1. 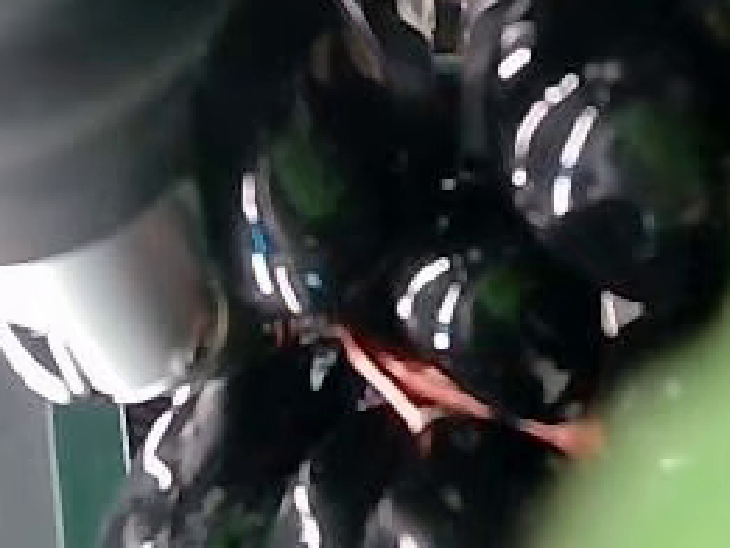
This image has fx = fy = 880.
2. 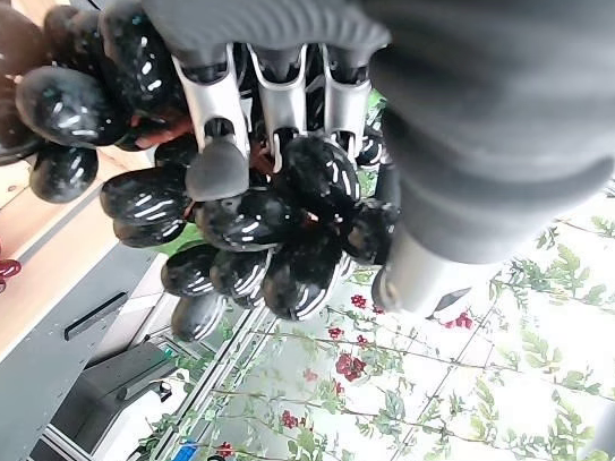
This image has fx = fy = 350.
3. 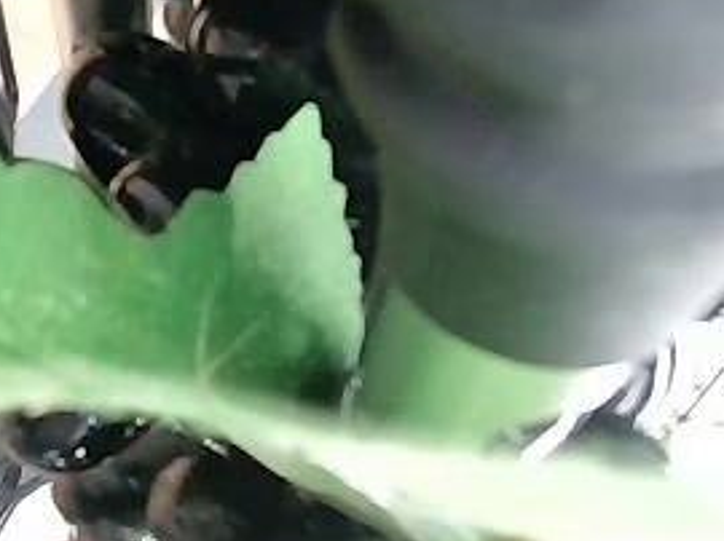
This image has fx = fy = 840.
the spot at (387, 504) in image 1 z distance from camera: 8.5 cm.
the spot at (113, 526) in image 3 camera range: 11.6 cm.
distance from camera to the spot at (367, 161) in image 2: 18.1 cm.
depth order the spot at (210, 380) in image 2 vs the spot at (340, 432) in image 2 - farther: The spot at (210, 380) in image 2.
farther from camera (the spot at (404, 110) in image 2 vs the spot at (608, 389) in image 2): The spot at (608, 389) in image 2.
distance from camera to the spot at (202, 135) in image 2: 11.2 cm.
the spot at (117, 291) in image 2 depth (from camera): 75.6 cm.
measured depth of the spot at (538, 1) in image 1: 8.1 cm.
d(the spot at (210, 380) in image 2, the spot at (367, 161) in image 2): 100.5 cm.
